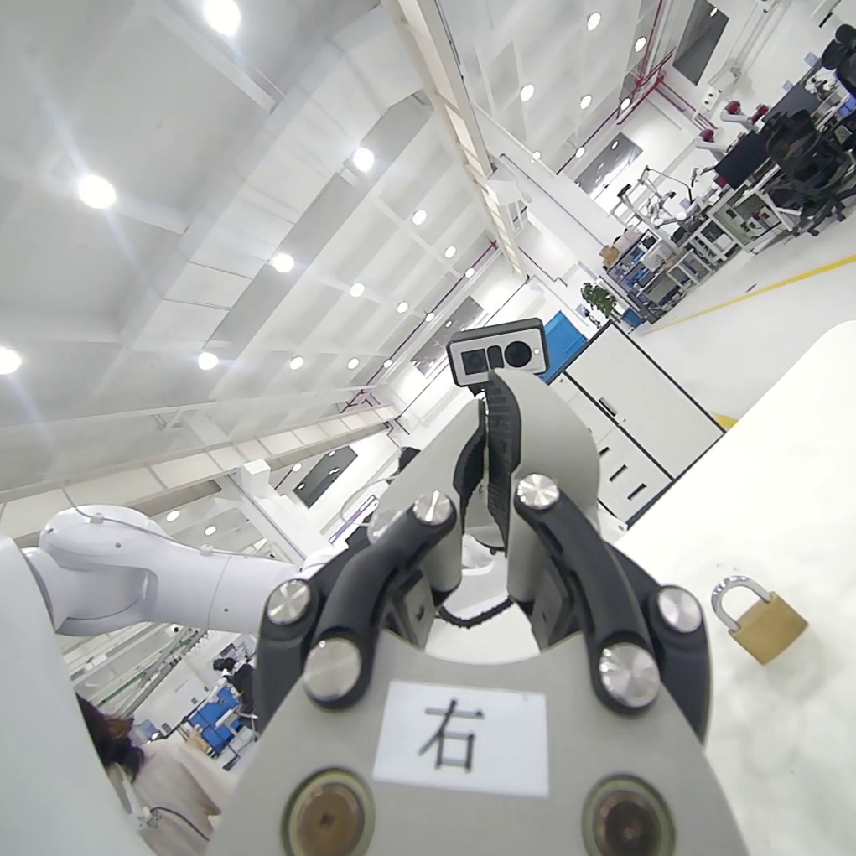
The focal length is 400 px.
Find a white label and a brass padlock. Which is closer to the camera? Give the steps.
White label: at (441, 736), depth ≈ 5.7 cm
Brass padlock: at (765, 631), depth ≈ 26.5 cm
Depths: 5.7 < 26.5
Closer: white label
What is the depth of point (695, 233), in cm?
545.0
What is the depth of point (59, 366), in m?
3.409
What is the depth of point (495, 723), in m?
0.058
